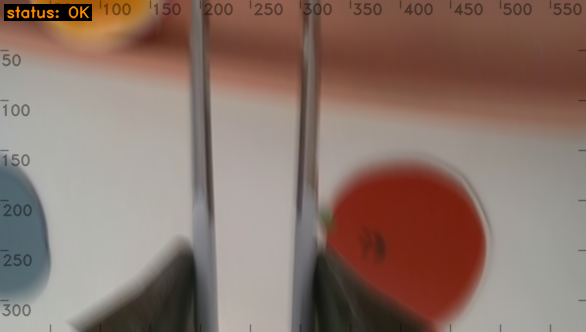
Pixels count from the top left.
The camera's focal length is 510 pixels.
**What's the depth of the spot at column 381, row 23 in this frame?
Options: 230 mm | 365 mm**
230 mm

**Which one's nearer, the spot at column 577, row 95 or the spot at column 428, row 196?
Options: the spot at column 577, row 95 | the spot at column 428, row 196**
the spot at column 577, row 95

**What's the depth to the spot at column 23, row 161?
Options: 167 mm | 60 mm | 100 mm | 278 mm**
278 mm

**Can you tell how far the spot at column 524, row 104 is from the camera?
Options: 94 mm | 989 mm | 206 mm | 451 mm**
206 mm

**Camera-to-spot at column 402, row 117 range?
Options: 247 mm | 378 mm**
247 mm

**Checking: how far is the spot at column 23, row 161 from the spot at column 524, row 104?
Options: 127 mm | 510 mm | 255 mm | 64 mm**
255 mm

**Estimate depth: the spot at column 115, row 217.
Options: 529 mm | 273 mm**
273 mm

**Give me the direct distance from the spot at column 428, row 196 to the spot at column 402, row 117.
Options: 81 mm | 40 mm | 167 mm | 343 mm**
40 mm

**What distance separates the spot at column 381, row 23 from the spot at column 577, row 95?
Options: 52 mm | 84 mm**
84 mm

